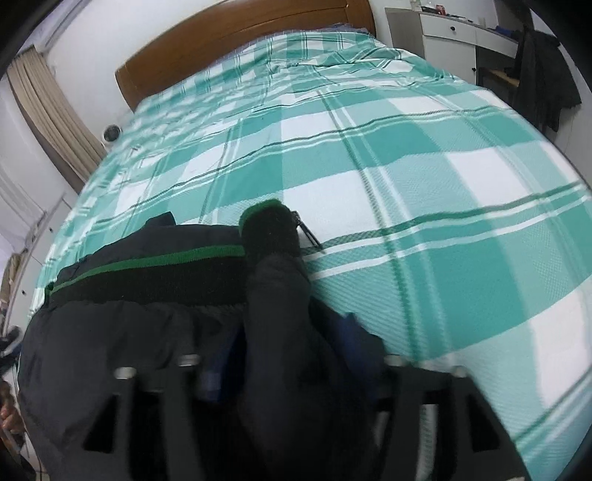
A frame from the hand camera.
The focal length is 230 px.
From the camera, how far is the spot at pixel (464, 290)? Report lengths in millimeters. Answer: around 114 millimetres
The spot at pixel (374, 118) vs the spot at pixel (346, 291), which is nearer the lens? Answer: the spot at pixel (346, 291)
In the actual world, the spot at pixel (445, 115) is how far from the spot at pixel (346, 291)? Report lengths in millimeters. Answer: around 284 millimetres
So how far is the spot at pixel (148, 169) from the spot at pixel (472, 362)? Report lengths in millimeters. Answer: around 592 millimetres
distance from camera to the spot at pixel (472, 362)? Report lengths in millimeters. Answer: around 90 millimetres
